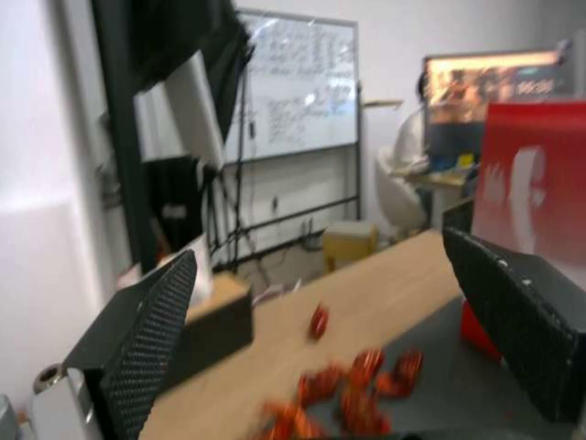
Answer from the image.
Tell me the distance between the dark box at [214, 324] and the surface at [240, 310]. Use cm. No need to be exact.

Approximately 5 centimetres.

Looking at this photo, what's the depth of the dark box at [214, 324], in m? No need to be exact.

Depth: 0.48 metres.

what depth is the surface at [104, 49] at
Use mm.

Approximately 536 millimetres.

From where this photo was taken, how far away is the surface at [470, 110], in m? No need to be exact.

It's roughly 1.38 metres from the lens.

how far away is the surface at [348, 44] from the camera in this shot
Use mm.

Depth: 2792 millimetres.

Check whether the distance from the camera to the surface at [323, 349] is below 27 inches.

yes

